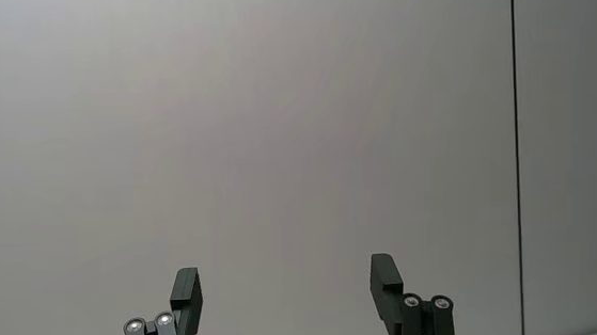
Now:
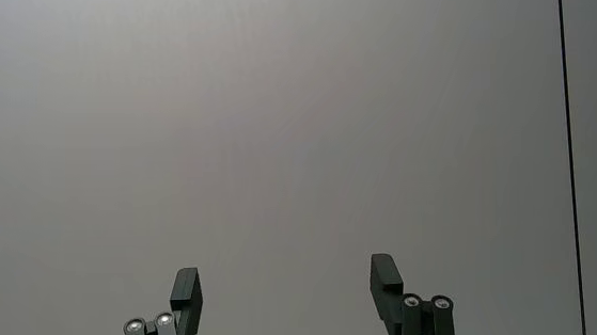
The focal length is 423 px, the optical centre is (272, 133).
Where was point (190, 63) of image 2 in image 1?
[128, 14]
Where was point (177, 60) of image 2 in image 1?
[114, 10]
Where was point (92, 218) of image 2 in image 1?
[25, 183]
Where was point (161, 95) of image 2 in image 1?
[97, 49]
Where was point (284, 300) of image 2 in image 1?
[235, 262]
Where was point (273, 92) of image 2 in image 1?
[220, 46]
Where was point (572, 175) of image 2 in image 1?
[517, 132]
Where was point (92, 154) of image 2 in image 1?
[21, 114]
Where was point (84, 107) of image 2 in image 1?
[10, 62]
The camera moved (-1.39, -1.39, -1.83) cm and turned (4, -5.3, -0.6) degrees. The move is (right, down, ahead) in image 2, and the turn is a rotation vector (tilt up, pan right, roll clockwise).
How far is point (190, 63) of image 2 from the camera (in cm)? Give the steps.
In image 1: (128, 14)
Lens distortion: small
Corrected for the turn = (128, 14) rotated by (-4, 5.3, 0.6) degrees = (173, 47)
Shift in x = 173 - 190 = -17 px
Pixels from centre = 173 - 272 = -99 px
Depth = (focal length × move right - pixels from centre × move ahead) / shift = (423 × (-1.39) - (-99) × (-1.83)) / (-17) = (-587.97 - 181.17) / (-17) = -769.14 / (-17) = 45.2 cm
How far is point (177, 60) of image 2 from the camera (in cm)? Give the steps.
In image 1: (114, 10)
Lens distortion: small
Corrected for the turn = (114, 10) rotated by (-4, 5.3, 0.6) degrees = (161, 43)
Shift in y = 43 - 60 = -17 px
Pixels from centre = 43 - 133 = -90 px
Depth = (focal length × move down - pixels from centre × move ahead) / shift = (423 × (-1.39) - (-90) × (-1.83)) / (-17) = (-587.97 - 164.7) / (-17) = -752.67 / (-17) = 44.3 cm
